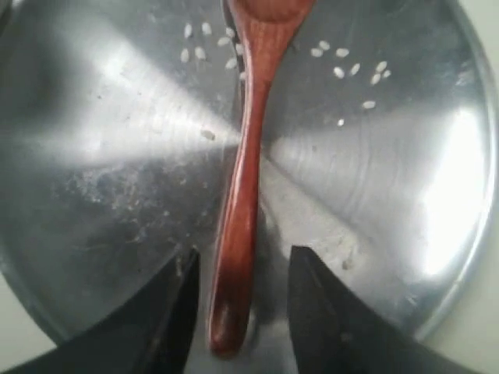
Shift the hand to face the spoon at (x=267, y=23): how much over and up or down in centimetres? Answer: The end effector points straight at the spoon at (x=267, y=23) after shifting 0.8 centimeters to the right and 7.3 centimeters up.
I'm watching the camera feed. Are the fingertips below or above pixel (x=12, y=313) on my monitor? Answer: In the camera image, the fingertips are above pixel (x=12, y=313).
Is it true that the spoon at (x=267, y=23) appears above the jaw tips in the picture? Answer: Yes.
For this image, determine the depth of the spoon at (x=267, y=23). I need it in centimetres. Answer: The camera sees the spoon at (x=267, y=23) at a depth of 13.8 centimeters.
